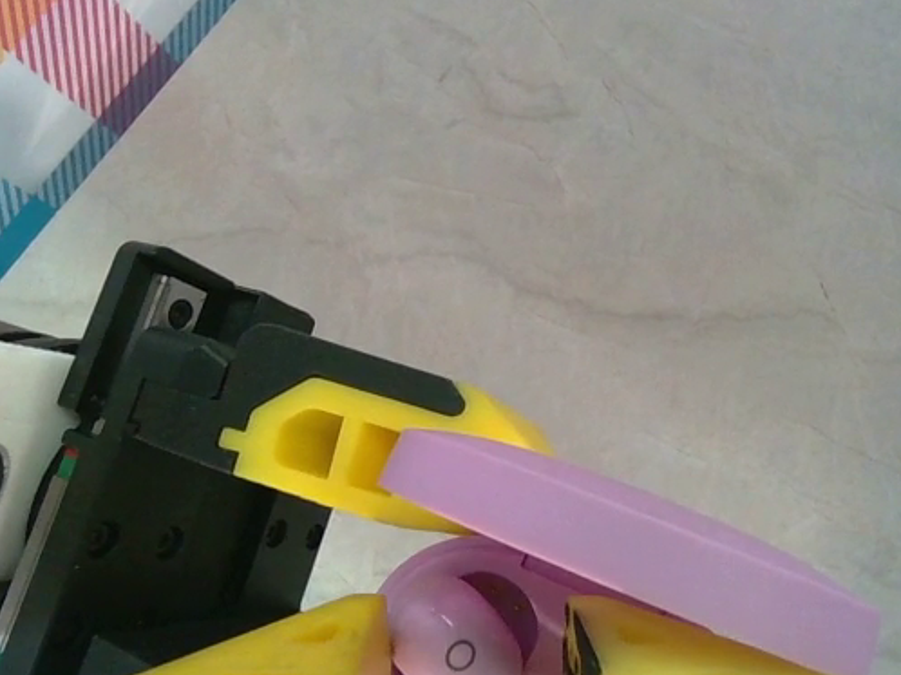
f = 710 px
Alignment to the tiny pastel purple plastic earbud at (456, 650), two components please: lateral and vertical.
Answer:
left by 0.003 meters and down by 0.001 meters
